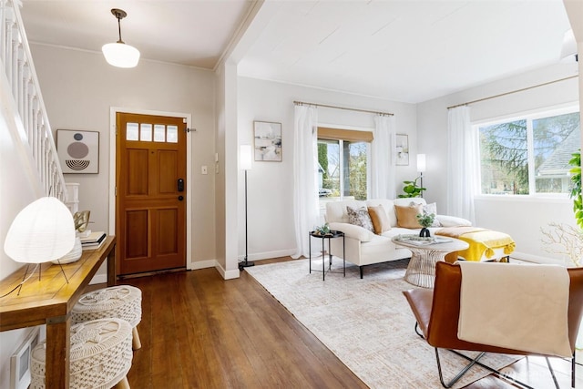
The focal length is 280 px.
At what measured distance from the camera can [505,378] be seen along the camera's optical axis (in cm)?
163

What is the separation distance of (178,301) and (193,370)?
1.16 metres

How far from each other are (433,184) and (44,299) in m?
5.78

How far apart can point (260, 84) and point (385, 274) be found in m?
3.24

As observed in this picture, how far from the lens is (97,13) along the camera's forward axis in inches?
103

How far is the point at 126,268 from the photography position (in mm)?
3543

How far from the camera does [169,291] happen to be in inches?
122

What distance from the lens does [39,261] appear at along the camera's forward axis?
119 cm

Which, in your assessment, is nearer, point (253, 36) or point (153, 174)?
point (253, 36)

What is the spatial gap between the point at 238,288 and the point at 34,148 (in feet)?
7.14

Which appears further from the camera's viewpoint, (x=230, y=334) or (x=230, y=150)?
(x=230, y=150)

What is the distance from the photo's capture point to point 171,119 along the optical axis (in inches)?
147

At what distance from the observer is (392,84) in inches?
183

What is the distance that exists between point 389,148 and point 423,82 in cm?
127

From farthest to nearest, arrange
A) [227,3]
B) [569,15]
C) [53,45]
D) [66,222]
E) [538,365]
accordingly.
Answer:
[53,45], [227,3], [538,365], [66,222], [569,15]

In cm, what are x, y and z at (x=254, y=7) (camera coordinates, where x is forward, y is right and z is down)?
(250, -32, -164)

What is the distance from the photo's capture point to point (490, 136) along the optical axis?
15.3 ft

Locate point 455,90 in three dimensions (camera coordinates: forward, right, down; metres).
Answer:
(5.00, 2.88, -1.83)

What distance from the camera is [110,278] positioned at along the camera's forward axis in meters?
2.32

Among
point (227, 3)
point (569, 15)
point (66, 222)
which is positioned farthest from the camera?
point (227, 3)

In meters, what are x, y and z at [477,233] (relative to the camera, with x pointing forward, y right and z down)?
(3.54, 2.32, 0.49)

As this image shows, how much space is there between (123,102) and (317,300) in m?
3.26

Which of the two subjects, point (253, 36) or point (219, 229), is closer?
point (253, 36)
